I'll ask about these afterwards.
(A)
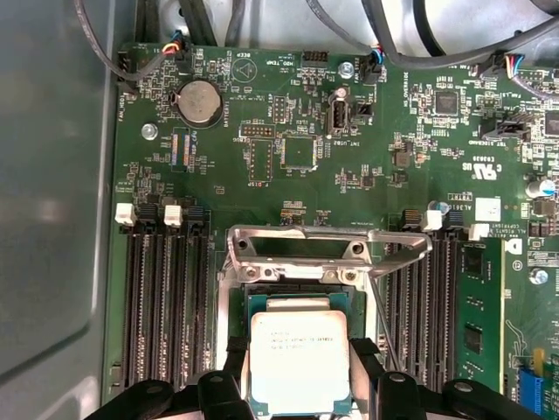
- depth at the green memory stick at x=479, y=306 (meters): 0.149
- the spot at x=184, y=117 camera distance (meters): 0.163
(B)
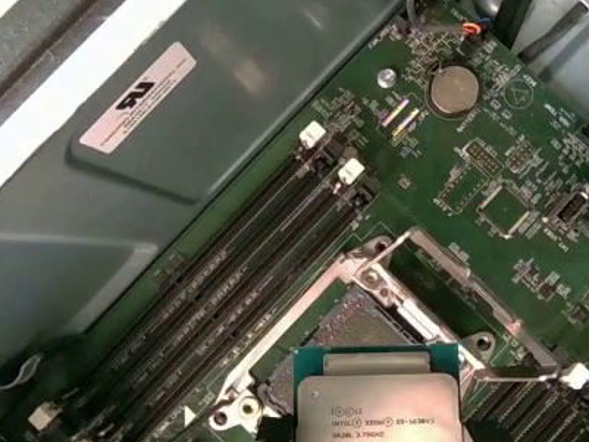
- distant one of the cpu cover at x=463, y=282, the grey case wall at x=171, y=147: cpu cover
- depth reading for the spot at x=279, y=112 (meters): 0.230
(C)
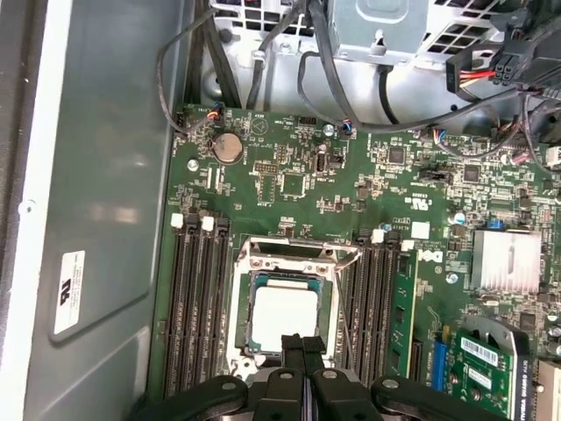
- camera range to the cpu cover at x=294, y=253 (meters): 0.248
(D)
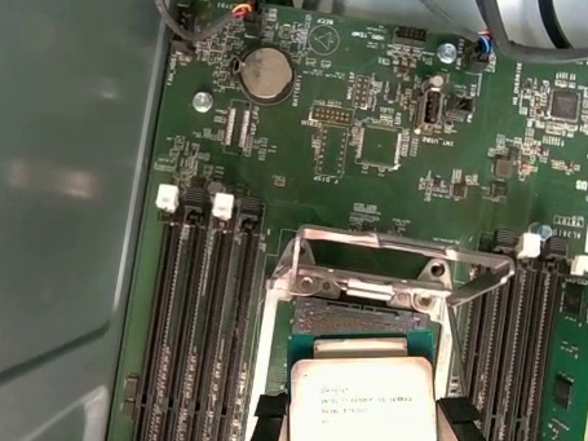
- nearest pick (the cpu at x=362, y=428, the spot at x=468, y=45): cpu at x=362, y=428
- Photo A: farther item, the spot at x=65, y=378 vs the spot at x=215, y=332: spot at x=215, y=332
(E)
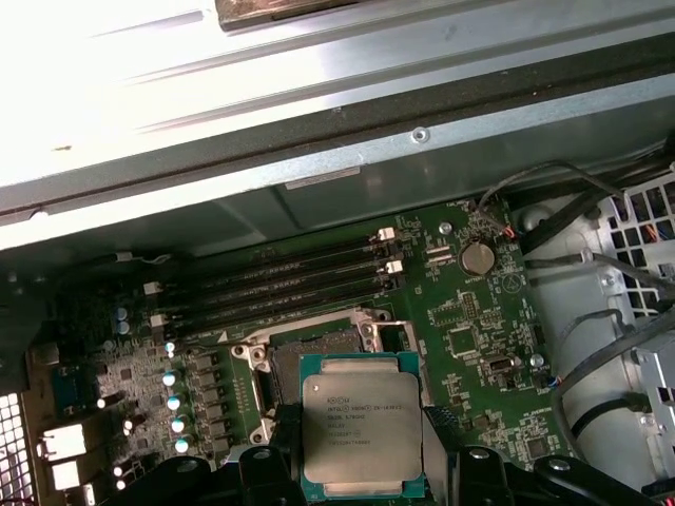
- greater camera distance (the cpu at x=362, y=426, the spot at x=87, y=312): spot at x=87, y=312
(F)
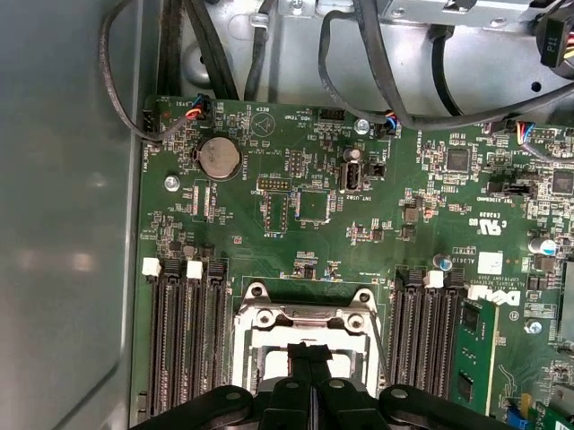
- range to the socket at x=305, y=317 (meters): 0.178
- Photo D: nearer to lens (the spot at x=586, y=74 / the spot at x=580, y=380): spot at x=580, y=380
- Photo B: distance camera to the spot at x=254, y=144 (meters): 0.235
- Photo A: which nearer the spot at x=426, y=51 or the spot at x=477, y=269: spot at x=477, y=269
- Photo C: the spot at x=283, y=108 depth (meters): 0.268
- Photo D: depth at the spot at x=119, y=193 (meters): 0.187
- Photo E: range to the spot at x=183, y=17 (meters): 0.296
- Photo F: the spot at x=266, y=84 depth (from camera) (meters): 0.195
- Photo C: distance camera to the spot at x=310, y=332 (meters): 0.238
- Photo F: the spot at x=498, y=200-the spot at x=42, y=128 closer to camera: spot at x=42, y=128
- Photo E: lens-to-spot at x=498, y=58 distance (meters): 0.288
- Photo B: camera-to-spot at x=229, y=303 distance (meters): 0.237
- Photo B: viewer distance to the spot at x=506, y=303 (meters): 0.228
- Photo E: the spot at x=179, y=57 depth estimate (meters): 0.294
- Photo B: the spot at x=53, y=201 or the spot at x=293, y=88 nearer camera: spot at x=53, y=201
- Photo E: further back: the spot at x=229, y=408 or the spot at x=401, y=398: spot at x=229, y=408
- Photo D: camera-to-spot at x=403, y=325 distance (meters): 0.164
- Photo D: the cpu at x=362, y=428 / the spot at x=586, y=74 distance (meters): 0.167
